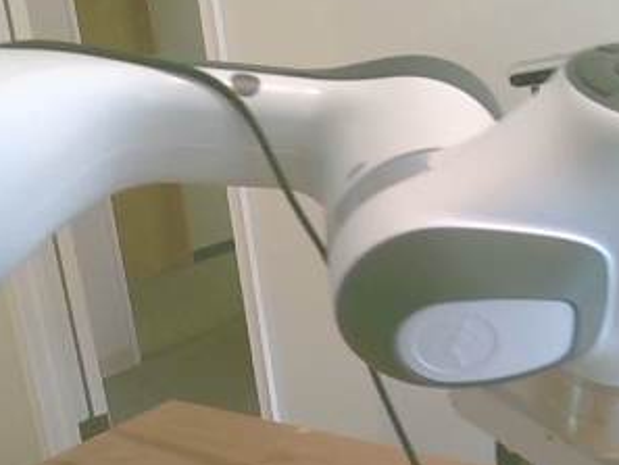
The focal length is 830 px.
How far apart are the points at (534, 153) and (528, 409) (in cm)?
20.0
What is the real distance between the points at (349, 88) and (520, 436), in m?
0.230
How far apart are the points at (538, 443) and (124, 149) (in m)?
0.287
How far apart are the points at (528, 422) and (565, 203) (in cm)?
19.7
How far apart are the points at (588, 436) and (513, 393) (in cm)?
7.7
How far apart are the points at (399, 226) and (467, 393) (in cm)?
21.1
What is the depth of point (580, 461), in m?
0.464
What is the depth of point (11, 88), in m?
0.324
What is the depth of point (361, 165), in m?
0.382
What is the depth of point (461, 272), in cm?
32.0
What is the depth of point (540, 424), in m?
0.474
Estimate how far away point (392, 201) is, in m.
0.345
